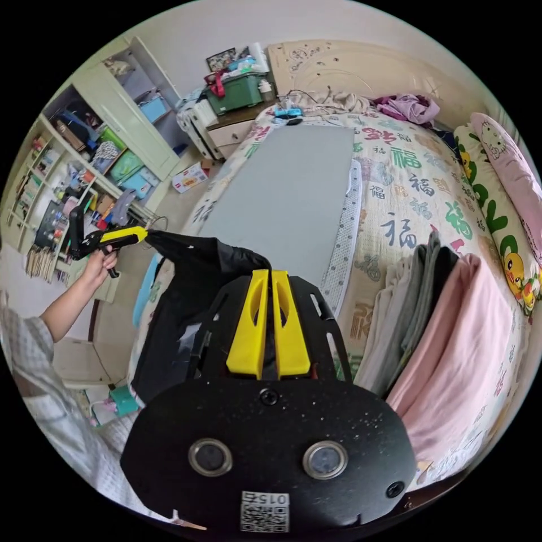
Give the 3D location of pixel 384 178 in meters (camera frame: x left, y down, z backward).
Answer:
(-0.429, -0.362, -0.439)

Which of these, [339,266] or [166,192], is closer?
[339,266]

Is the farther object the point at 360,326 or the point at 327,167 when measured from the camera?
the point at 327,167

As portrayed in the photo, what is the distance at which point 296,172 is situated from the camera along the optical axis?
53.3 centimetres

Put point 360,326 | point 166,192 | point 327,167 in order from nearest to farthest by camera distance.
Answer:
point 360,326 → point 327,167 → point 166,192

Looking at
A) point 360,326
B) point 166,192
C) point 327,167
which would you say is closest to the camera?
point 360,326

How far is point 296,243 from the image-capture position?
0.442 meters

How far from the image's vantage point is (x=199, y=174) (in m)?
1.316

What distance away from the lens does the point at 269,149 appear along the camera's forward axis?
2.071 ft

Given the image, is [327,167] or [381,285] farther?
[327,167]

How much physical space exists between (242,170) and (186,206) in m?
1.038

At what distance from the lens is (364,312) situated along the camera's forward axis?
1.139ft

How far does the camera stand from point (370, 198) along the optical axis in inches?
16.92

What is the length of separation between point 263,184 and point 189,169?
130.1 cm

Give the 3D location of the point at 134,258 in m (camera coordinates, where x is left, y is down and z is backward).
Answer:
(1.537, -0.189, -1.426)

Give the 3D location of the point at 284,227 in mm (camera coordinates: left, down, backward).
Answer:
(-46, -145, -467)

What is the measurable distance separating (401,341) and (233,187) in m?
0.731

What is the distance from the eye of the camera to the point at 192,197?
4.505 ft

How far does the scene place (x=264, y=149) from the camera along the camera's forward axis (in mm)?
640

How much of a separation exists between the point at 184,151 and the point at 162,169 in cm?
43.8

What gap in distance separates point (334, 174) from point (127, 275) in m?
2.079

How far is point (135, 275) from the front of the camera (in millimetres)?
1338

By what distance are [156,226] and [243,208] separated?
1.469m
